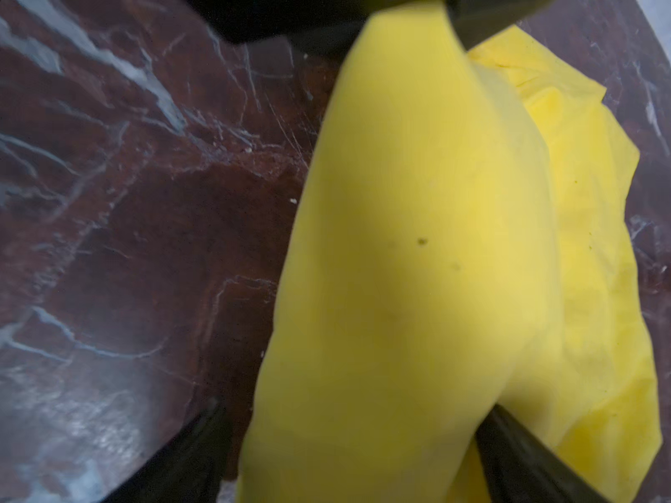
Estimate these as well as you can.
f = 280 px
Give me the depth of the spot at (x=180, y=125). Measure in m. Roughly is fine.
around 0.13 m
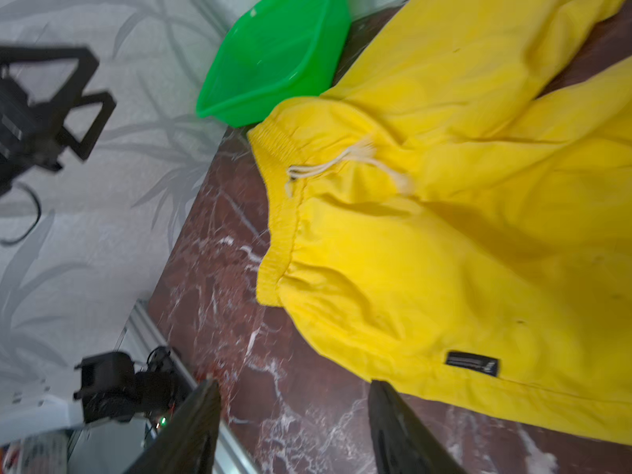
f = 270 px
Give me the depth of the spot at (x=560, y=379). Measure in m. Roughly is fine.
around 0.21 m
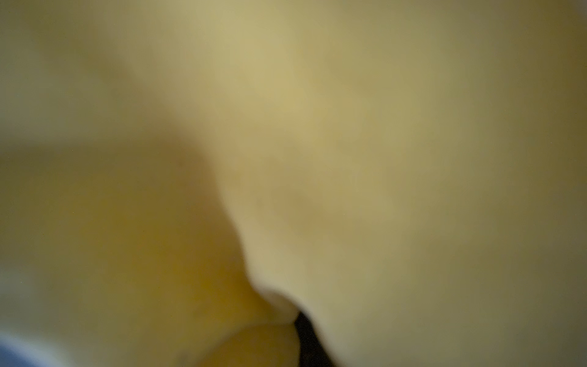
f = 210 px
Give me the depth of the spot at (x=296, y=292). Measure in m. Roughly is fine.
around 0.08 m
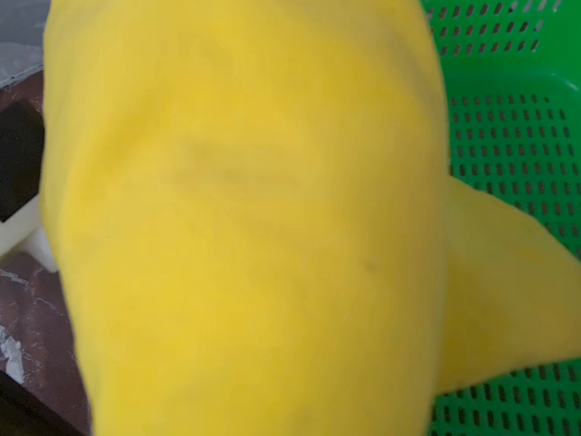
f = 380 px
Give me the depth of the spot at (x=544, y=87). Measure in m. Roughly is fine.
around 0.27 m
